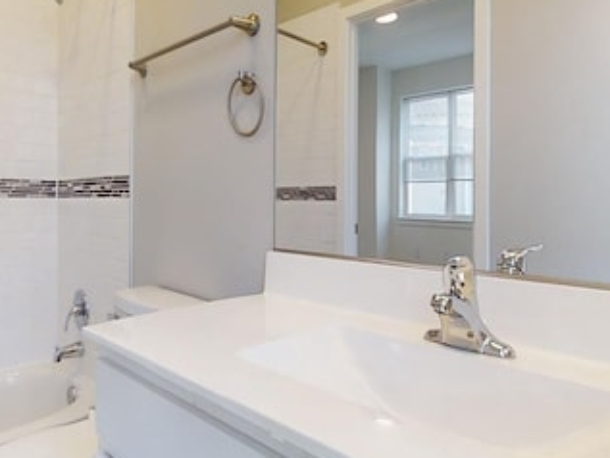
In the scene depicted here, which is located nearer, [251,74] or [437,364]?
[437,364]

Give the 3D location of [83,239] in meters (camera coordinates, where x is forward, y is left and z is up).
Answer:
(2.08, 0.99, -0.05)

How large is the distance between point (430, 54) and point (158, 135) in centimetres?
100

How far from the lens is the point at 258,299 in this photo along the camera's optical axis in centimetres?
123

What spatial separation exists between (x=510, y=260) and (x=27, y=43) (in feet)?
7.19

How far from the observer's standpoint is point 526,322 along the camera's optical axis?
897 mm

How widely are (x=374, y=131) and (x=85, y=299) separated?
1.51 m

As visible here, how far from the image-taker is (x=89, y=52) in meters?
1.99

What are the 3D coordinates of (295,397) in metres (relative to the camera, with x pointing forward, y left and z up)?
(0.63, 0.02, -0.21)

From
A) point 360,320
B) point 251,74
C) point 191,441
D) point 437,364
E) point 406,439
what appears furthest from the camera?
point 251,74

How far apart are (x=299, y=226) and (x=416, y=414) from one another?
56cm

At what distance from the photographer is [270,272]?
1294 mm

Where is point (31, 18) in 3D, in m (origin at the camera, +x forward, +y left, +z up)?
(2.09, 1.27, 0.98)

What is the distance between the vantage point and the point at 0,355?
2060 millimetres

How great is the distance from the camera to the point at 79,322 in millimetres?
2074

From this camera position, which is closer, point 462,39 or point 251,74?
point 462,39

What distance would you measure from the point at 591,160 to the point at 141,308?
3.87 feet

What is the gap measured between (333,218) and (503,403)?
56 cm

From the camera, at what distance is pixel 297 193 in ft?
4.22

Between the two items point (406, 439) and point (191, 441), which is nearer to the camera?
point (406, 439)

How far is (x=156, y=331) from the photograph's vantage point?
0.87 metres

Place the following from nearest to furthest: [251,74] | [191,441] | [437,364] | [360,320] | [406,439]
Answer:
[406,439]
[191,441]
[437,364]
[360,320]
[251,74]

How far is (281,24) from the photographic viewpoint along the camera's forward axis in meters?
1.28
